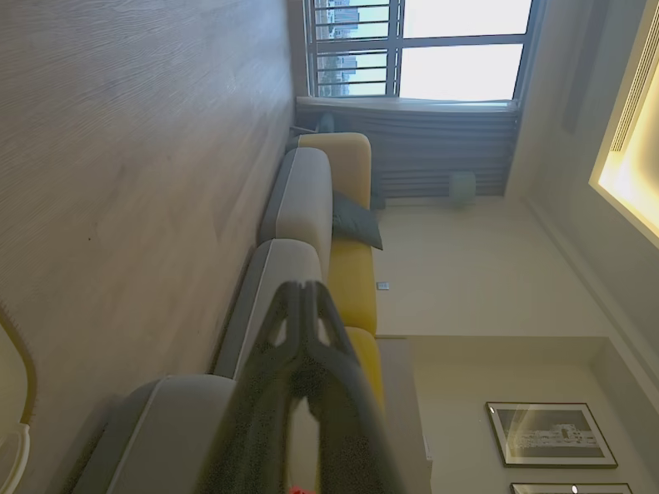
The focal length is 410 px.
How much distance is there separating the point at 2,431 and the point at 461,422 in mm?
2982

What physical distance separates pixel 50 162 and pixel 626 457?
3.543 metres

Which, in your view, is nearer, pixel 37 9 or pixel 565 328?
pixel 37 9

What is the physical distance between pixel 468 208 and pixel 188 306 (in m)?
3.893

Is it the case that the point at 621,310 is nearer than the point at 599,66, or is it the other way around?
the point at 621,310

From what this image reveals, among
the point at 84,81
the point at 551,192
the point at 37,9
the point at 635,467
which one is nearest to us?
the point at 37,9

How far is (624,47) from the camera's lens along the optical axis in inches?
133.24

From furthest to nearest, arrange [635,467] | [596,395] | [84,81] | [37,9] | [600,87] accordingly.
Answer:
1. [600,87]
2. [596,395]
3. [635,467]
4. [84,81]
5. [37,9]

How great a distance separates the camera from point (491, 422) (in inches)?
113.97

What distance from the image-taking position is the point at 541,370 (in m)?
3.283

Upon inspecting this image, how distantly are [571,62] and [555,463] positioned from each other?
358.7 cm

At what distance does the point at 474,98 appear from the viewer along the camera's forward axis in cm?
445.0

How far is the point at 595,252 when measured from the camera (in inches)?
146.59

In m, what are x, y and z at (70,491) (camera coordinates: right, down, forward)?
(-0.462, 0.435, 0.691)

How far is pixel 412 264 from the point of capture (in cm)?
357.9

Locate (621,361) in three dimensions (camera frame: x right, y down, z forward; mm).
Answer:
(2049, 803, 2896)

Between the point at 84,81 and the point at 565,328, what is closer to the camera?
the point at 84,81

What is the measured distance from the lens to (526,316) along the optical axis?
124.29 inches

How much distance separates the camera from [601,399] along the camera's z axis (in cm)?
309.9

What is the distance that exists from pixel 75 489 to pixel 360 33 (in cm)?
425.9

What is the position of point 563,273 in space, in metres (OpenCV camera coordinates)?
(2.064, 0.236, 3.664)

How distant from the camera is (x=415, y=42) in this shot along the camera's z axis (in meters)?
4.137

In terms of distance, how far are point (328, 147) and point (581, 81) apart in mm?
2646
